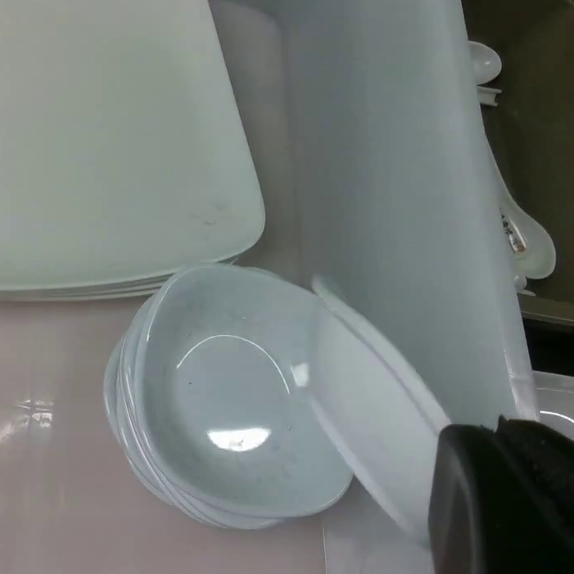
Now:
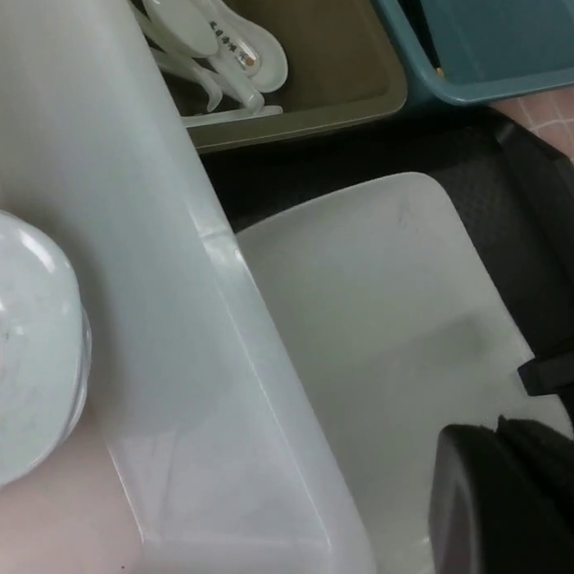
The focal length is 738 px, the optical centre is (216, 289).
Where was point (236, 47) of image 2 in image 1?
[512, 233]
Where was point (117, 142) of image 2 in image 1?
[450, 282]
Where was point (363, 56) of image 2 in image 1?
out of view
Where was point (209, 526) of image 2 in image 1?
out of view
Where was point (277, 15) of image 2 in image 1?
[552, 218]
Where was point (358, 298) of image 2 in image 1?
hidden
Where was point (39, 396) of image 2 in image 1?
[313, 463]
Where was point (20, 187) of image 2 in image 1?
hidden
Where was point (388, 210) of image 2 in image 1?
out of view
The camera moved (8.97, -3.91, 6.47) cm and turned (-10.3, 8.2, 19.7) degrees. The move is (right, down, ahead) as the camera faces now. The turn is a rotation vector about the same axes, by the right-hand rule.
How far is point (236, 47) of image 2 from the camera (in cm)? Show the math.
Match in image 1: (512, 233)
Lens distortion: small
With the camera's turn undone = (512, 233) rotated by (10.3, -8.2, -19.7) degrees = (348, 24)
Disparity in x = 348 − 236 = 112 px
Pixels from centre = 348 − 216 = 132 px
Depth = (focal length × move right − pixels from centre × move ahead) / disparity = (738 × 8.97 − 132 × 6.47) / 112 = (6619.86 − 854.04) / 112 = 5765.82 / 112 = 51.5 cm
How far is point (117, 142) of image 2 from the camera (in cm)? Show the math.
Match in image 1: (450, 282)
Lens distortion: small
With the camera's turn undone = (450, 282) rotated by (10.3, -8.2, -19.7) degrees = (306, 92)
Disparity in x = 306 − 117 = 189 px
Pixels from centre = 306 − 216 = 90 px
Depth = (focal length × move right − pixels from centre × move ahead) / disparity = (738 × 8.97 − 90 × 6.47) / 189 = (6619.86 − 582.3) / 189 = 6037.56 / 189 = 31.9 cm
